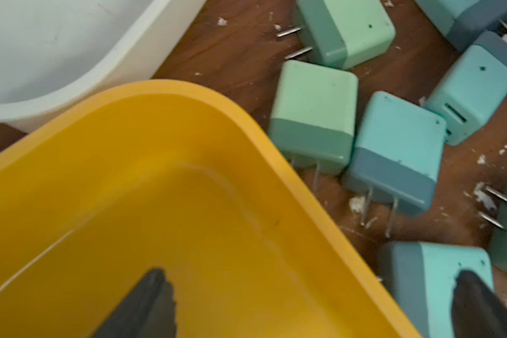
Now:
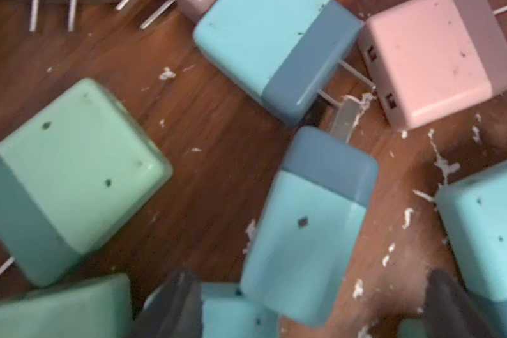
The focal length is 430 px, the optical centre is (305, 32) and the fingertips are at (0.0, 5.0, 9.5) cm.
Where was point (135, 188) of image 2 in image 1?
[382, 35]
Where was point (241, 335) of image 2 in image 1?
[425, 125]
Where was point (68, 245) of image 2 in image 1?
[346, 48]
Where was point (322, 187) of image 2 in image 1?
[495, 57]
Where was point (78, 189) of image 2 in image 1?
[355, 23]
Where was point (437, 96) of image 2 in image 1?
out of view
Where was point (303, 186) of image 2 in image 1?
[485, 53]
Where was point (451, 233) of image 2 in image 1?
out of view
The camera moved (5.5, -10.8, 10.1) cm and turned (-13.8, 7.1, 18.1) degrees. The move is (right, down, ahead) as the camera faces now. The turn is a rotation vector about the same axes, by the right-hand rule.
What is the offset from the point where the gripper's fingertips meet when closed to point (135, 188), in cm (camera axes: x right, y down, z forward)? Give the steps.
In image 1: (382, 35)
Lens distortion: small
Without the rotation = (382, 35) rotated by (13.8, -7.1, -18.1) degrees = (311, -85)
Shift in y = -85 − 188 = -273 px
Pixels from centre = -85 − 32 = -117 px
Depth = (focal length × move down − pixels from centre × move ahead) / shift = (430 × (-10.8) − (-117) × 10.1) / (-273) = (-4644 − (-1181.7)) / (-273) = -3462.3 / (-273) = 12.7 cm
Right of the camera ≈ -5.0 cm
Down from the camera ≈ 4.3 cm
Offset = (right, down, depth) − fingertips = (-5.0, 4.3, 12.7) − (0.0, 5.0, 9.5) = (-5.0, -0.7, 3.2) cm
Would the fingertips close on that exact spot? no
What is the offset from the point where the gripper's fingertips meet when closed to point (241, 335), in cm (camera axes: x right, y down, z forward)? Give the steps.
In image 1: (425, 125)
Lens distortion: small
Without the rotation = (425, 125) rotated by (13.8, -7.1, -18.1) degrees = (375, -11)
Shift in y = -11 − 335 = -346 px
Pixels from centre = -11 − 32 = -43 px
Depth = (focal length × move down − pixels from centre × move ahead) / shift = (430 × (-10.8) − (-43) × 10.1) / (-346) = (-4644 − (-434.3)) / (-346) = -4209.7 / (-346) = 12.2 cm
Right of the camera ≈ -1.8 cm
Down from the camera ≈ 8.0 cm
Offset = (right, down, depth) − fingertips = (-1.8, 8.0, 12.2) − (0.0, 5.0, 9.5) = (-1.8, 3.0, 2.7) cm
Would the fingertips close on that exact spot? no
